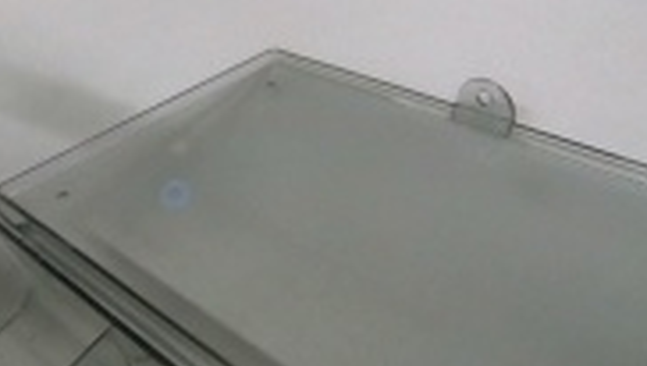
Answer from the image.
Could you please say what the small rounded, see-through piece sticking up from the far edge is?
A tab with a hole
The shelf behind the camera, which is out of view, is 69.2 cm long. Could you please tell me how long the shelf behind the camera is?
The shelf behind the camera is 69.2 cm long.
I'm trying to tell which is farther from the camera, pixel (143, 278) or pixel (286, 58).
pixel (286, 58)
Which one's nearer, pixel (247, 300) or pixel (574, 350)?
pixel (574, 350)
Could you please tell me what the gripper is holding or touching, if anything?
No gripper is visible in the photo, and nothing is seen being held.
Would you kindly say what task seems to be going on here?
Unclear, perhaps inspecting a plastic case
